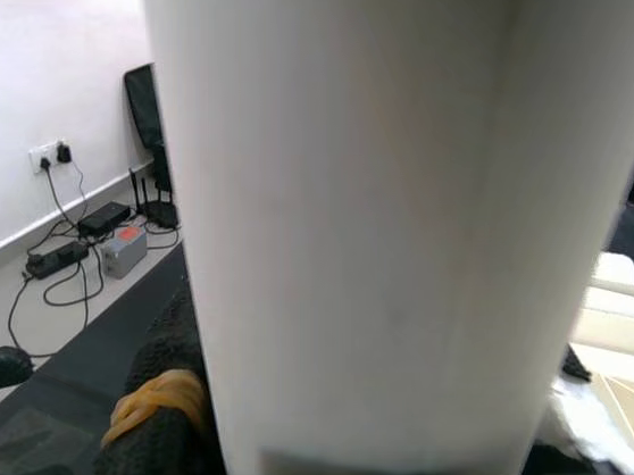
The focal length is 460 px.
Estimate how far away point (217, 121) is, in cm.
5.0
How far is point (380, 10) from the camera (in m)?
0.042
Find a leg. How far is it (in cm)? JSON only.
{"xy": [359, 198], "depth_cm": 4.8}
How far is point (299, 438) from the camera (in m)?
0.063
